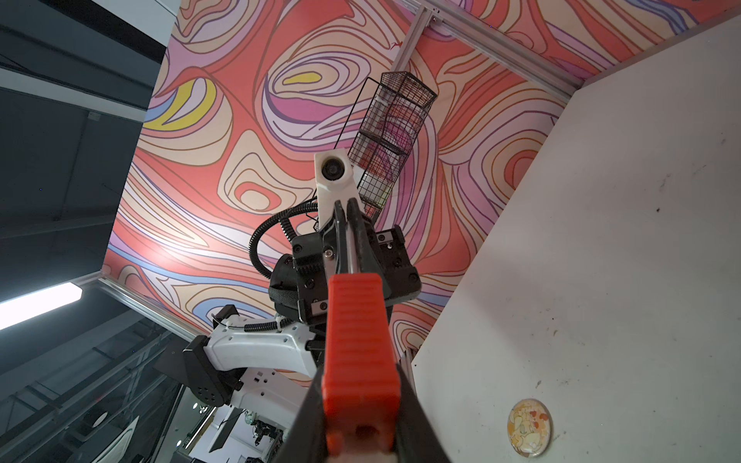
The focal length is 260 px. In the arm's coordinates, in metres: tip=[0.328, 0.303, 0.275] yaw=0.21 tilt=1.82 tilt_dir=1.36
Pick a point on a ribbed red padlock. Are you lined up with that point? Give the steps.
Ribbed red padlock: at (361, 352)
Where the gripper would land if it went straight down: below the image
Gap right in the image ≈ 0.017 m
Gap up in the image ≈ -0.022 m (measured parallel to the ground, though from here the point appears above the landing spot)
Image right, in the arm's axes = (cos(yaw), sin(yaw)) = (cos(0.21), sin(0.21)) = (0.978, 0.208)
Image up, in the arm's axes = (-sin(yaw), cos(yaw)) = (-0.208, 0.978)
Move = gap right × image right + gap up × image up = 0.017 × (0.978, 0.208) + (-0.022) × (-0.208, 0.978) = (0.021, -0.018) m
Goal = tip + move = (0.328, 0.303) + (0.021, -0.018) = (0.349, 0.285) m
Distance to move = √(0.021² + (-0.018)²) = 0.028 m
Lined up (within 0.02 m)? 0.028 ≥ 0.02, so no
